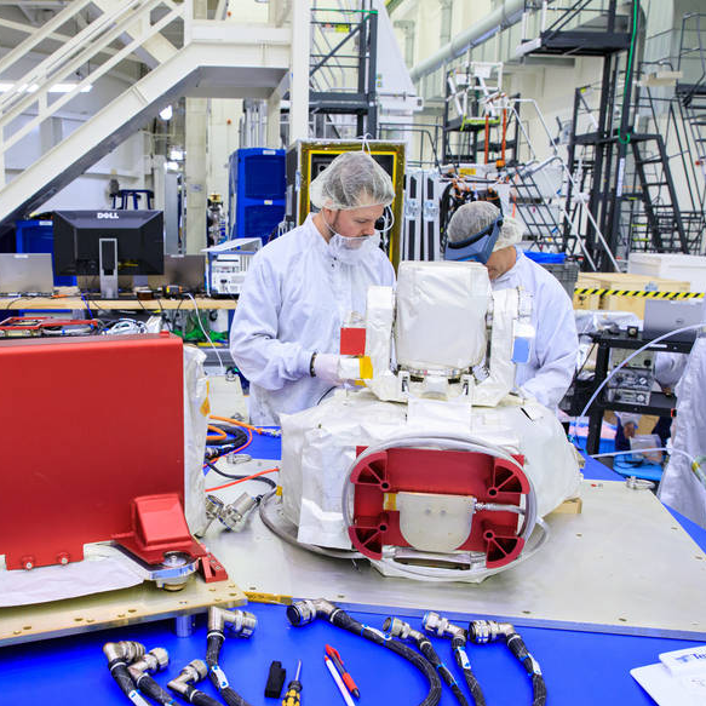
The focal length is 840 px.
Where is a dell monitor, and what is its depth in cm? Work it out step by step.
Pixel: (108, 244)
Opposite edges: (53, 242), (162, 245)
Apparent size = √((162 - 53)² + (245 - 242)²) = 109 px
Actual size ≈ 50.2 cm
Distance from the camera = focal length × actual size / apparent size = 840 × 50.2 / 109 = 386.9 cm
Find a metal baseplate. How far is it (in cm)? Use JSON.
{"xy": [549, 587], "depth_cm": 157.4}
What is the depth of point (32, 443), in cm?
147.6
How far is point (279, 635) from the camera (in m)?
1.49
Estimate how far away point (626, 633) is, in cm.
149.6
